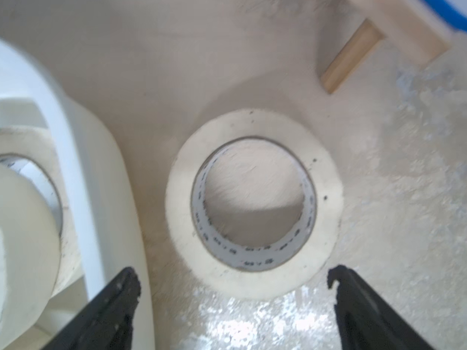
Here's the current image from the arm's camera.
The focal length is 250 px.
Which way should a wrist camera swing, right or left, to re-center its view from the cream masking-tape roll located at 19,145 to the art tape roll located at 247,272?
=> right
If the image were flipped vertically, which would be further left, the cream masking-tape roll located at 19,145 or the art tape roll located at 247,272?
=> the cream masking-tape roll
